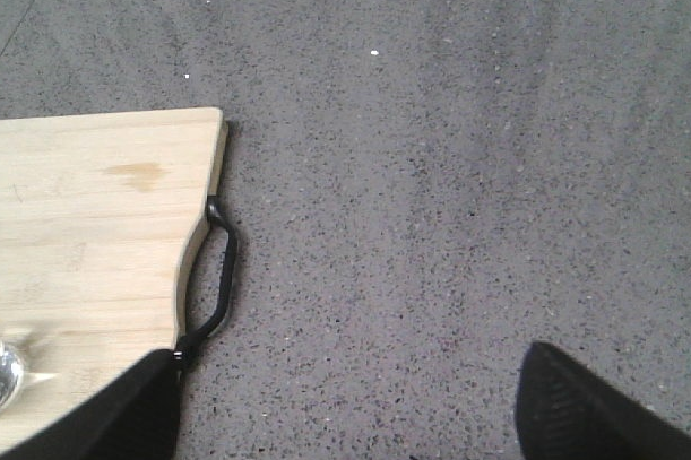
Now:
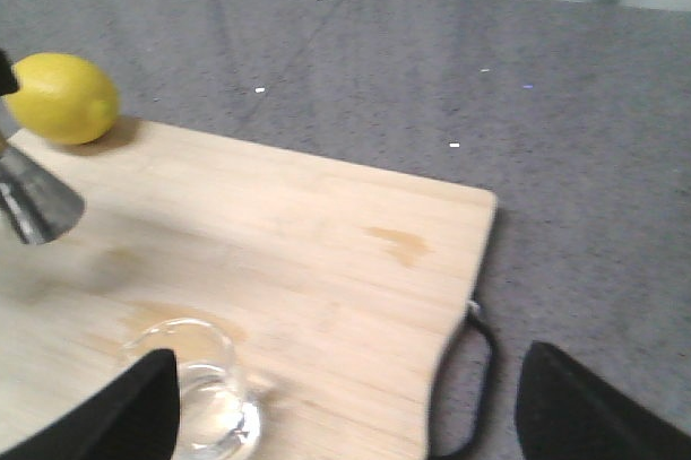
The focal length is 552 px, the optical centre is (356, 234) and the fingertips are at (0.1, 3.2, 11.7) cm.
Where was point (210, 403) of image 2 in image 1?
out of view
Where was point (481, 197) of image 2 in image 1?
[208, 114]
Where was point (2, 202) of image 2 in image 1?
out of view
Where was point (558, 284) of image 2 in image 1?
[285, 170]
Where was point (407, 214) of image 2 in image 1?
[142, 146]
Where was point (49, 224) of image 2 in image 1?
out of view
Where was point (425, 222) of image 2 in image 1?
[159, 148]
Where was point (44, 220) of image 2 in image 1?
out of view
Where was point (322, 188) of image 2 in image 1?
[56, 145]
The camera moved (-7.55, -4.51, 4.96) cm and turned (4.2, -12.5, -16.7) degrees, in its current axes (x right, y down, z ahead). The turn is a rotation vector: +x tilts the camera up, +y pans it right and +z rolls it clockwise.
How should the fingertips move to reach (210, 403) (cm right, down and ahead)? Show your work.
Match in image 1: out of view, so can't triangulate
Estimated depth: about 27.3 cm
Right of the camera = (x - centre x) * depth / focal length = (210 - 356) * 27.3 / 552 = -7.2 cm
Down from the camera = (y - centre y) * depth / focal length = (403 - 234) * 27.3 / 552 = 8.4 cm
Offset = (right, down, depth) - fingertips = (-7.2, 8.4, 27.3) - (0.1, 3.2, 11.7) = (-7.3, 5.2, 15.6) cm
Between the fingers? no
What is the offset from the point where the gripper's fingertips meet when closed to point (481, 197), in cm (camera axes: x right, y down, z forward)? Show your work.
Match in image 1: (208, 114)
Lens distortion: small
Without the rotation = (208, 114) rotated by (-4.2, 12.5, 16.7) degrees = (364, 139)
Parallax in x = 364 - 481 = -117 px
Pixels from centre = 364 - 356 = 8 px
Depth = (focal length * move right - pixels from centre * move ahead) / parallax = (552 * (-7.55) - 8 * 4.96) / (-117) = (-4167.6 - 39.68) / (-117) = -4207.28 / (-117) = 36.0 cm
Right of the camera = (x - centre x) * depth / focal length = (481 - 356) * 36.0 / 552 = 8.2 cm
Down from the camera = (y - centre y) * depth / focal length = (197 - 234) * 36.0 / 552 = -2.4 cm
Offset = (right, down, depth) - fingertips = (8.2, -2.4, 36.0) - (0.1, 3.2, 11.7) = (8.1, -5.6, 24.3) cm
Between the fingers? no
